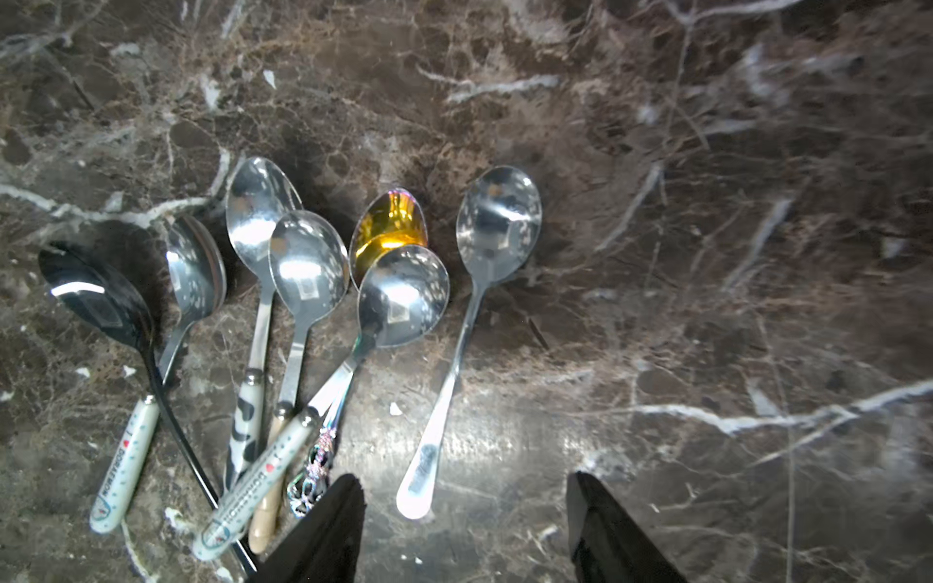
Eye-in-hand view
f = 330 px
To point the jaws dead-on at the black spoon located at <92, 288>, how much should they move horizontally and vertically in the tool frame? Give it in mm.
left: 172 mm and up: 25 mm

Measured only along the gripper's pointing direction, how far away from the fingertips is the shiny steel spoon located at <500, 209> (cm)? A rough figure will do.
8 cm

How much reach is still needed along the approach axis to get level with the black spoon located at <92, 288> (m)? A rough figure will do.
0.07 m

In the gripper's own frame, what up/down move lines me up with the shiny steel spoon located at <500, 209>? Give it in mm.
up: 57 mm

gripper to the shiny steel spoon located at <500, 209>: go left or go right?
right

